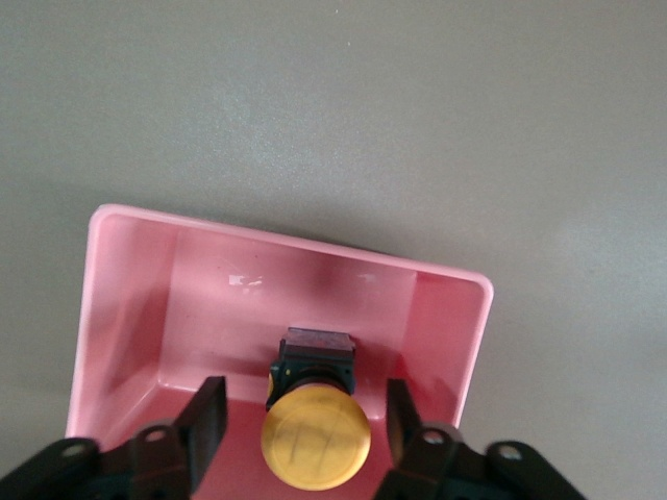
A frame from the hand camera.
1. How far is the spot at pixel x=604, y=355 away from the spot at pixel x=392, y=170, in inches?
6.4in
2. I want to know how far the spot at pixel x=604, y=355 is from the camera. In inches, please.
9.0in
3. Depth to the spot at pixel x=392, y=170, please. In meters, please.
0.207m
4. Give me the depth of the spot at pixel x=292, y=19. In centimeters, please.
19.4cm
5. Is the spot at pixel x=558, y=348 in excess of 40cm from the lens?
no
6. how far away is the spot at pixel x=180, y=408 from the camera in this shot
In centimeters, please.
20.0cm
